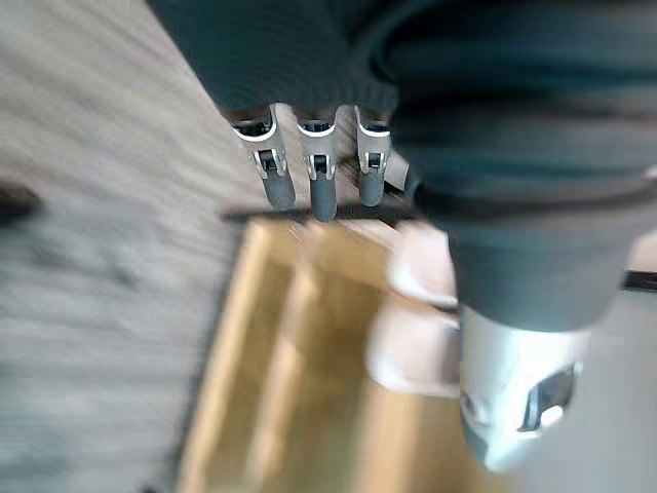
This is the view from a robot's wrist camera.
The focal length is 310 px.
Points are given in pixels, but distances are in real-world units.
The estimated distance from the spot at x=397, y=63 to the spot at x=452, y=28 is 9 mm.
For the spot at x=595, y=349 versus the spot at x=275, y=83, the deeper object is the spot at x=595, y=349.
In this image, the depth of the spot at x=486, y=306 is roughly 78 mm.
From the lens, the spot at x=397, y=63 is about 47 mm away.
